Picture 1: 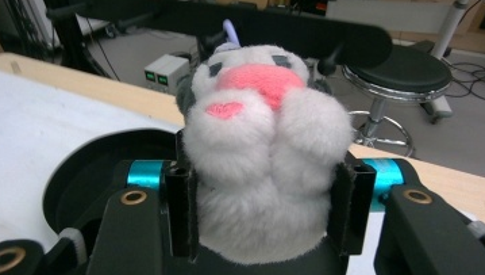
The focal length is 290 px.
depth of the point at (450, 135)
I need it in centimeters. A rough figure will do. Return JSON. {"answer_cm": 139}
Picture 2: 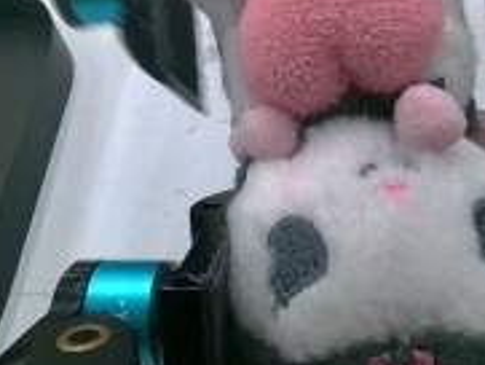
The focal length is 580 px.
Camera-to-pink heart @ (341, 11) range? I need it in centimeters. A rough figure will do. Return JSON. {"answer_cm": 7}
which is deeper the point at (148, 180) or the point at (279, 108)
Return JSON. {"answer": "point at (148, 180)"}
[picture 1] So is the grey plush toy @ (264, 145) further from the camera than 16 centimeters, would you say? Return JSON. {"answer": false}
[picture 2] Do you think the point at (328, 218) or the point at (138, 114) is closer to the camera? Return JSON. {"answer": "point at (328, 218)"}
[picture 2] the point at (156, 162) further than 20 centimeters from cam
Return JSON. {"answer": true}
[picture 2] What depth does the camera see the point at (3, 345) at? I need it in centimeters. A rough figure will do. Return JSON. {"answer_cm": 28}
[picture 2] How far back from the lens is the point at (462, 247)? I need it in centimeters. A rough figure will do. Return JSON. {"answer_cm": 6}
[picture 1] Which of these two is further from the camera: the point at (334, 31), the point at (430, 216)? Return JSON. {"answer": "point at (334, 31)"}
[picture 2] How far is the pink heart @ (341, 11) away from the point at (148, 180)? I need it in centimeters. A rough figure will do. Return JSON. {"answer_cm": 27}
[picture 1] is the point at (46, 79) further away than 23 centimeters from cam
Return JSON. {"answer": true}
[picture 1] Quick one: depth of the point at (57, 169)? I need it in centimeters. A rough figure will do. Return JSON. {"answer_cm": 30}
